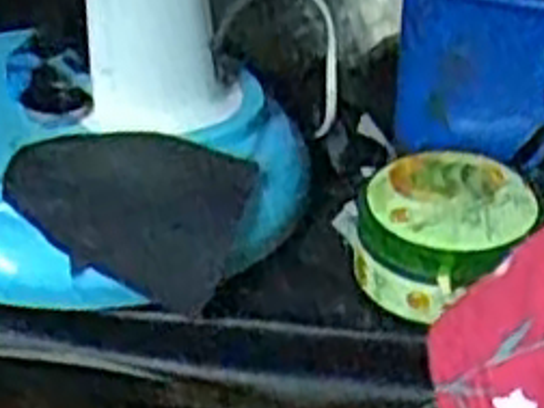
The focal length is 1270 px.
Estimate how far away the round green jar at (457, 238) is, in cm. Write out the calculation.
Edges: (366, 296), (504, 163)
Real size ≈ 10.9 cm
Size in the image = sqrt((504 - 366)^2 + (296 - 163)^2) = 192 px
Depth = focal length * real size / size in the image = 1270 * 10.9 / 192 = 72.1 cm
